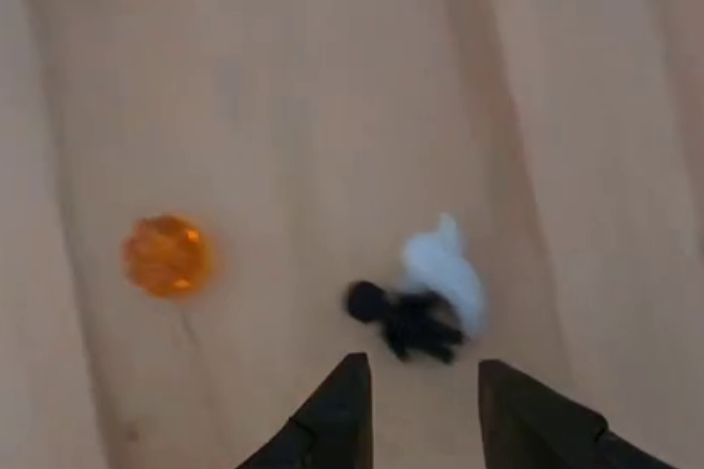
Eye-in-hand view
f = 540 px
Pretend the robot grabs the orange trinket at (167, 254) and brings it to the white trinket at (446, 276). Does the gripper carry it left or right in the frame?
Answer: Right.
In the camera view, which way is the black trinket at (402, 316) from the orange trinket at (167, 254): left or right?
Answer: Right.
